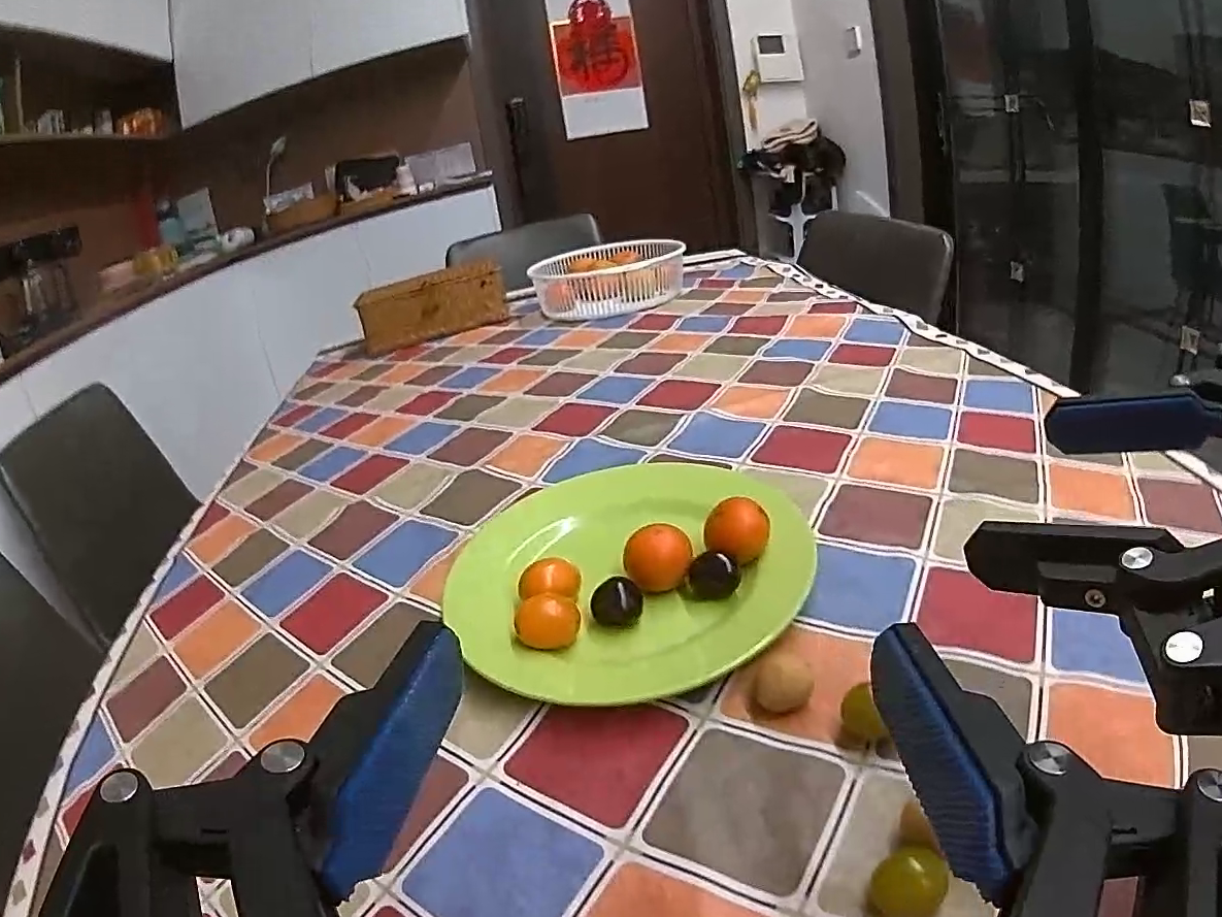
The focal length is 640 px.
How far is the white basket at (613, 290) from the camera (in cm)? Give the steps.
Actual size: about 23.2 cm
Edges: (535, 292), (682, 268)
Size in the image = sqrt((682 - 535)^2 + (292 - 268)^2) = 149 px
Distance = focal length * actual size / size in the image = 640 * 23.2 / 149 = 99.7 cm
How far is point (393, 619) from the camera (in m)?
0.369
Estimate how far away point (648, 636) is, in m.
0.327
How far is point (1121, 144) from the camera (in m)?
1.029
